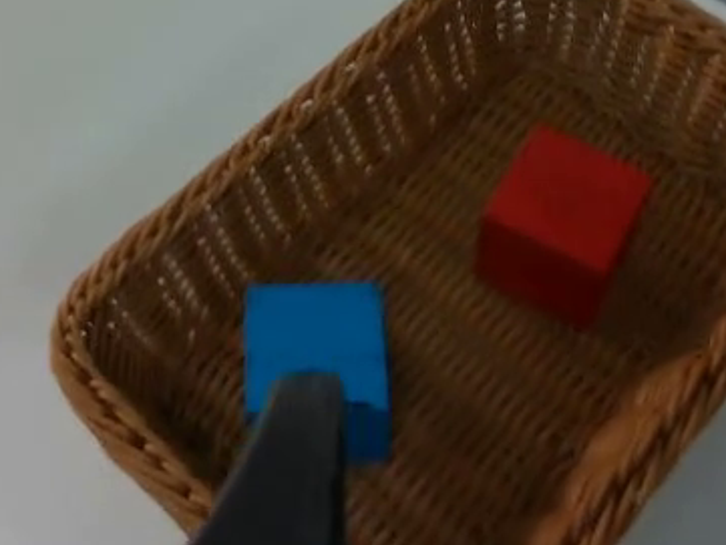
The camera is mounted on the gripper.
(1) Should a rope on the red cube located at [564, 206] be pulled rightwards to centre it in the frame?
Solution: no
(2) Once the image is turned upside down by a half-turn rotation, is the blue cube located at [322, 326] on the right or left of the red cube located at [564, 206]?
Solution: right
